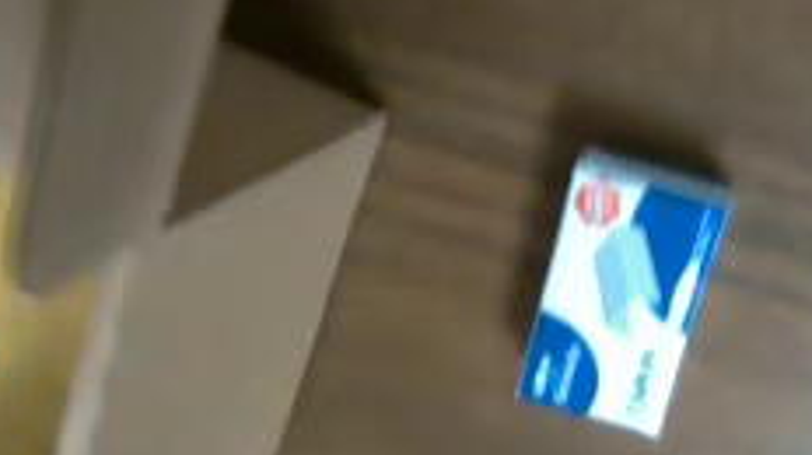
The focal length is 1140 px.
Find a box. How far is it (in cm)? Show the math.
Pixel: (645, 215)
Endpoints: (588, 415), (659, 170)
Span in the image = sqrt((659 - 588)^2 + (415 - 170)^2) = 255 px
True span ≈ 5.3 cm
Depth = focal length * true span / span in the image = 1140 * 5.3 / 255 = 23.7 cm
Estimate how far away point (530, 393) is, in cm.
23.8
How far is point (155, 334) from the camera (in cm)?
16.9
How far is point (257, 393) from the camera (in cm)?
23.6
